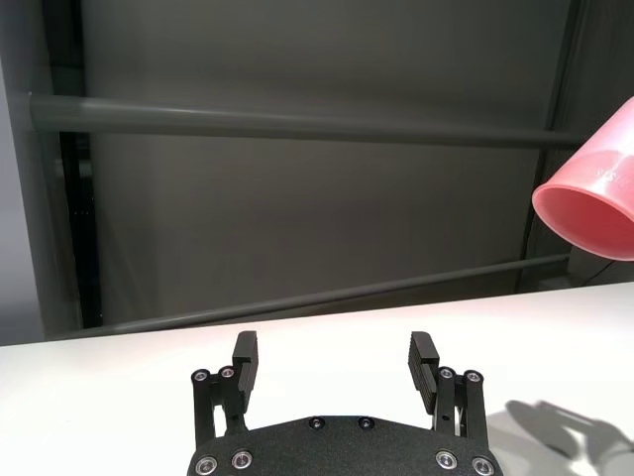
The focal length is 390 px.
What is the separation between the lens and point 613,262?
3.426 ft

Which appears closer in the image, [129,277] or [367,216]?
[129,277]

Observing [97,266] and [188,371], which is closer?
[188,371]

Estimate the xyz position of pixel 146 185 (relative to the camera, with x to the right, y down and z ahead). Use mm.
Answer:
(-334, -103, 771)

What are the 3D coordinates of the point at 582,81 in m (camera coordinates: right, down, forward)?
(0.885, -0.511, 1.263)

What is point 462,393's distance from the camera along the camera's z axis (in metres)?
0.13

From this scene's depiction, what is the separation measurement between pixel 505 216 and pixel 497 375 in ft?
3.36

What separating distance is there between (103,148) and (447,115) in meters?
0.85

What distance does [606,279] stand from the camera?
1.05 m

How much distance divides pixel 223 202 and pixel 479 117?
784mm

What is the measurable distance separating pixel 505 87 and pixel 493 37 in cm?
14.9

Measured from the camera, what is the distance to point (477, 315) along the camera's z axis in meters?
0.51

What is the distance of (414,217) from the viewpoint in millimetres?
1103

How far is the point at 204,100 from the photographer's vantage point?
0.79m

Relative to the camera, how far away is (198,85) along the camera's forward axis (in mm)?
773

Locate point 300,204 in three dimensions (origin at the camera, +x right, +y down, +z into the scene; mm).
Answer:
(-31, -78, 930)

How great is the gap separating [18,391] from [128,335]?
105 millimetres

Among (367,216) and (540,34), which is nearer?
(367,216)

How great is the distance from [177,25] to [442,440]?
2.714 feet

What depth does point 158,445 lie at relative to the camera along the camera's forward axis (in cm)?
27.3

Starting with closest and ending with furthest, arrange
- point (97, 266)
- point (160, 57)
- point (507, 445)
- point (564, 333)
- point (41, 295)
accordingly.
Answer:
1. point (507, 445)
2. point (41, 295)
3. point (564, 333)
4. point (160, 57)
5. point (97, 266)

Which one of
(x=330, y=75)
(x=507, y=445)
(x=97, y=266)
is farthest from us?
(x=330, y=75)

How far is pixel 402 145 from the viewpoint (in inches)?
40.00
